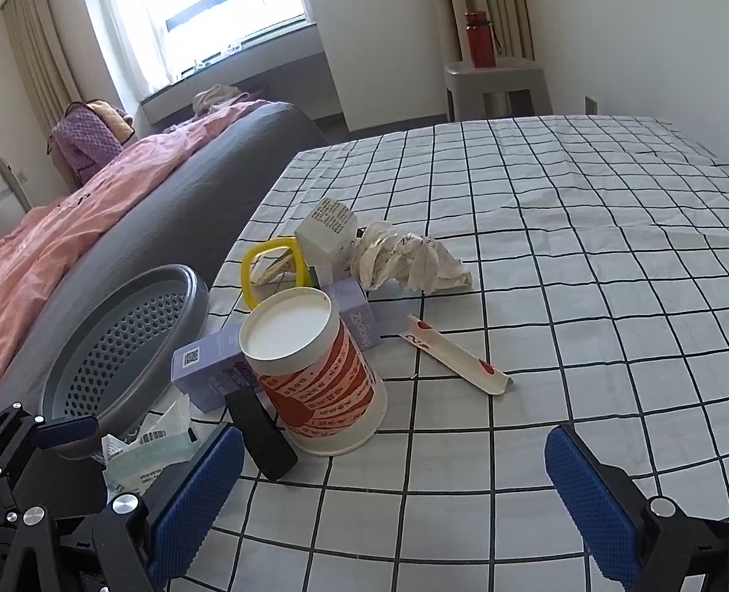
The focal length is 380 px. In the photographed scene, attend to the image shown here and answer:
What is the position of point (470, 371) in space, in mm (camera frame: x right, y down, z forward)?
(65, 46, 221)

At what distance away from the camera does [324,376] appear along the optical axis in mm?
183

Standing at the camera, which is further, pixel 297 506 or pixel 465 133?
pixel 465 133

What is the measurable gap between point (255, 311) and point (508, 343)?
162mm

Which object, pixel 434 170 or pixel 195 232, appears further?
pixel 195 232

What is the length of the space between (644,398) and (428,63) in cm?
201.9

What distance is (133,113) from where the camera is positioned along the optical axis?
81.79 inches

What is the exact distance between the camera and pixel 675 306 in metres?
0.212

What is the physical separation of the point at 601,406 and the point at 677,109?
0.827m

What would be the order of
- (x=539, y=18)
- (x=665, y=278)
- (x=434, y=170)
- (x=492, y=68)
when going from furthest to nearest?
(x=539, y=18) → (x=492, y=68) → (x=434, y=170) → (x=665, y=278)

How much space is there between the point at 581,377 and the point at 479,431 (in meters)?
0.073

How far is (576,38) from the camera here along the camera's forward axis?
96.5cm

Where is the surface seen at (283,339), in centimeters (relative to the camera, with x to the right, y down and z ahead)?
(-4.0, 2.1, 18.1)

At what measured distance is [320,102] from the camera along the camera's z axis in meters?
2.250

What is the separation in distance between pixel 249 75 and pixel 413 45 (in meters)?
1.054

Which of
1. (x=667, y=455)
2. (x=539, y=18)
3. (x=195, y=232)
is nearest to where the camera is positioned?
(x=667, y=455)

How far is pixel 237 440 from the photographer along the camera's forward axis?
4.12 inches

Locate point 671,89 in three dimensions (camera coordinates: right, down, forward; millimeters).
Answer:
(680, -496, 547)

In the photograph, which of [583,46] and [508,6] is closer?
[583,46]

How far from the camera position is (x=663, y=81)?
22.30 inches

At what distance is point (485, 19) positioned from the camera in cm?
85.1

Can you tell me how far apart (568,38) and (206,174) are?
1.343 metres

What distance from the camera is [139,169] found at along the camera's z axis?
741 mm
